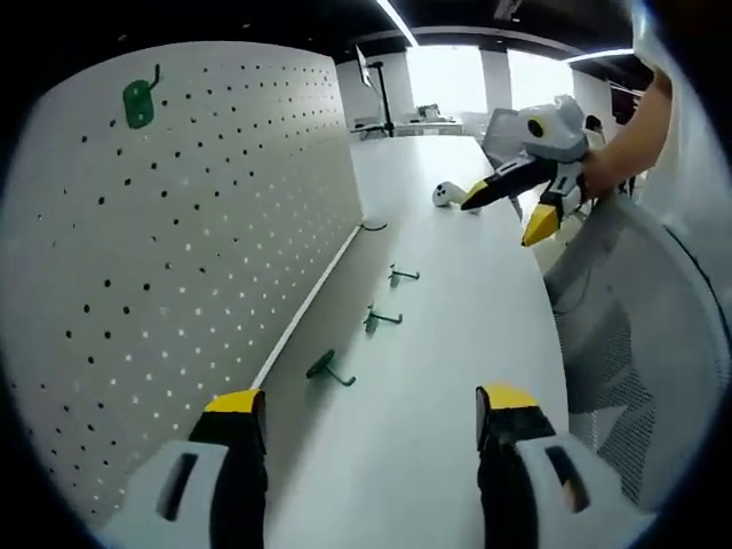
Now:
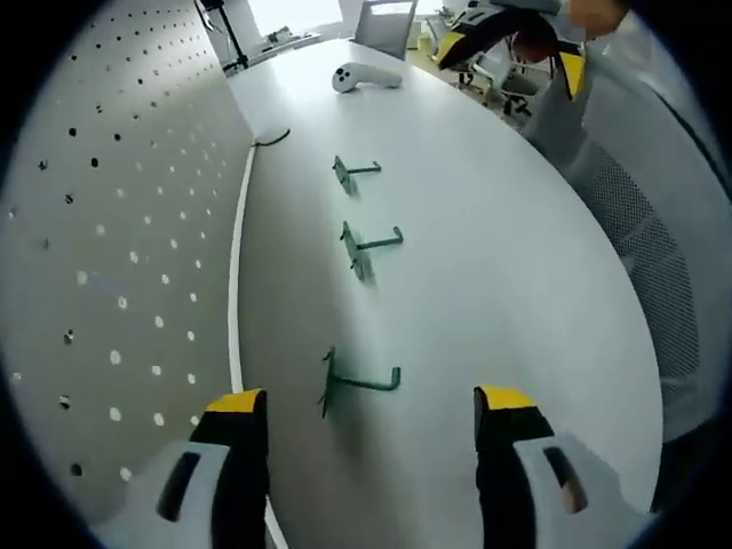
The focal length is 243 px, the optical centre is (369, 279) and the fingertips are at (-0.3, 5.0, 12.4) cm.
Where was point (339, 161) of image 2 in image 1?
[394, 263]
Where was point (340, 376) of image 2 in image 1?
[328, 366]
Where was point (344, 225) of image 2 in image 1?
[373, 302]
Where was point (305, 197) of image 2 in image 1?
[366, 279]
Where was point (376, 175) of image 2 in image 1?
[413, 282]
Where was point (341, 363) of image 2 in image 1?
[332, 361]
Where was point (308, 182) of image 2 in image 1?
[374, 270]
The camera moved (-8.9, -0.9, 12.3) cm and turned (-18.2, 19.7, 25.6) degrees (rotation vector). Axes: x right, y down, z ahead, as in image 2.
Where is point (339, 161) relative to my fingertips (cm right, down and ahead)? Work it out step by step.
Same point in image 1: (394, 263)
Lens distortion: too large to triangulate
Estimated depth ≈ 20.5 cm
Right of the camera ≈ -2.8 cm
Down from the camera ≈ -10.9 cm
Offset = (right, down, depth) - fingertips = (-2.8, -10.9, 20.5) - (-0.3, 5.0, 12.4) = (-2.5, -15.9, 8.1) cm
Between the fingers? no
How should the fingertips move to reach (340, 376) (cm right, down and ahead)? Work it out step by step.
Same point in image 1: (328, 366)
Lens distortion: small
Without the rotation = (328, 366) rotated by (18.2, -19.7, -25.6) degrees = (270, 319)
Shift in x = 270 - 340 = -70 px
Pixels from centre = 270 - 369 = -99 px
Depth = (focal length · move right - pixels from centre · move ahead) / shift = (243 · (-8.9) - (-99) · 12.3) / (-70) = (-2162.7 - (-1217.7)) / (-70) = -945 / (-70) = 13.5 cm
Right of the camera ≈ -1.7 cm
Down from the camera ≈ 5.7 cm
Offset = (right, down, depth) - fingertips = (-1.7, 5.7, 13.5) - (-0.3, 5.0, 12.4) = (-1.4, 0.7, 1.1) cm
Between the fingers? maybe
